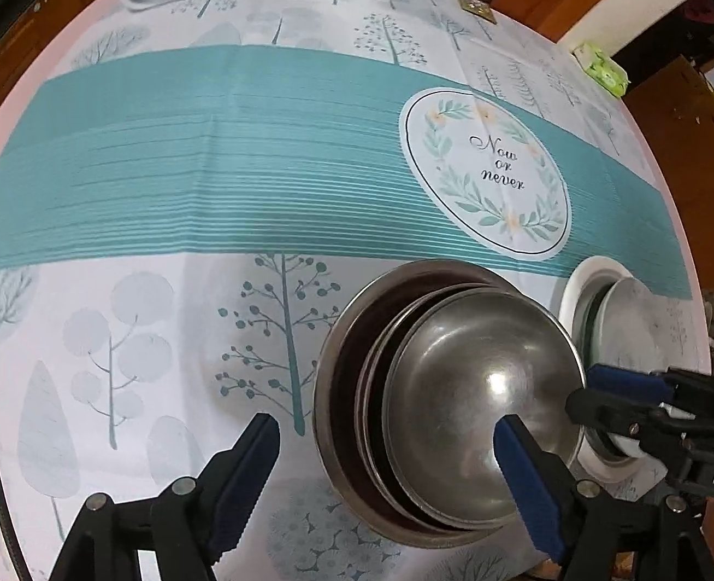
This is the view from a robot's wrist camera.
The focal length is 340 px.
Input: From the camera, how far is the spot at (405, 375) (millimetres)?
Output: 133 millimetres.
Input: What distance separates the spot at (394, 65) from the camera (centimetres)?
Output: 29.1 centimetres.
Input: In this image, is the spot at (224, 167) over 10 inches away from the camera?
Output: No.
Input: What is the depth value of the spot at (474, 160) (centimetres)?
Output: 27.5 centimetres.
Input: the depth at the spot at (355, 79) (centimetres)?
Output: 26.8 centimetres.
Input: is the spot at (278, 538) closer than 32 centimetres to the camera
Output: Yes.
